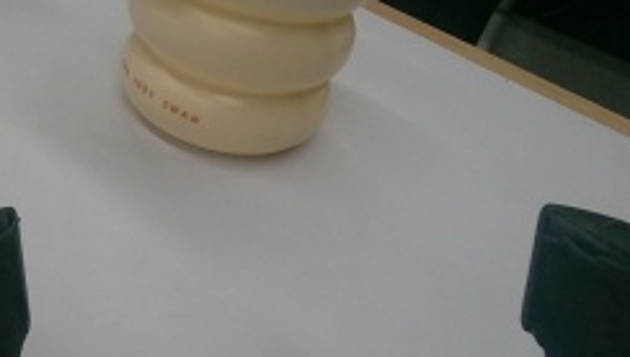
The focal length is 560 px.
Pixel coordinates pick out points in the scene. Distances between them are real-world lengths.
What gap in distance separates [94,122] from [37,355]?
121 millimetres

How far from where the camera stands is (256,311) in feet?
0.625

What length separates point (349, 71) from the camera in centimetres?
36.9

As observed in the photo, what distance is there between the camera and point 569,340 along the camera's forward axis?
0.276 ft

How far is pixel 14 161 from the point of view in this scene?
206 millimetres

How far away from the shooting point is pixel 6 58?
0.847 ft

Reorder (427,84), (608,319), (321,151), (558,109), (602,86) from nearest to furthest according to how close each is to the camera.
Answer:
(608,319), (321,151), (427,84), (558,109), (602,86)

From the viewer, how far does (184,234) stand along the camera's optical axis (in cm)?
20.7

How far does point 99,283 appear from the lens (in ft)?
0.577

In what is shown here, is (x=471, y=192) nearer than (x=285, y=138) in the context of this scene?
No

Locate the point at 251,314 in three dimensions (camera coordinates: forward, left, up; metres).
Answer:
(0.188, 0.022, -0.046)

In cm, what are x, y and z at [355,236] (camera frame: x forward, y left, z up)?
(24.0, -1.6, -2.4)

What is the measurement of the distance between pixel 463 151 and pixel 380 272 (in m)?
0.129

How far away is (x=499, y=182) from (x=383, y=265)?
11.4 cm

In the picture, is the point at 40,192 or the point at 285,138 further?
the point at 285,138

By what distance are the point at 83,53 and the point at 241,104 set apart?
109mm

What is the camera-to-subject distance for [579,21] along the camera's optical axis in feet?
5.382

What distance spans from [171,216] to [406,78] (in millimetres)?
224

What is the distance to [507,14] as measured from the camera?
1.681 m

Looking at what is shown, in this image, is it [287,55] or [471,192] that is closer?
[287,55]

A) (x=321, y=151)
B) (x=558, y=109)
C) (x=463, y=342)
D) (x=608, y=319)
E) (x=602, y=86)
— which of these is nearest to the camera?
(x=608, y=319)

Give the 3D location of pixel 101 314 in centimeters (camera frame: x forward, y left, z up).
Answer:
(16.7, 6.7, -4.3)

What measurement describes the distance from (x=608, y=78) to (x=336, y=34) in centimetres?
164.0
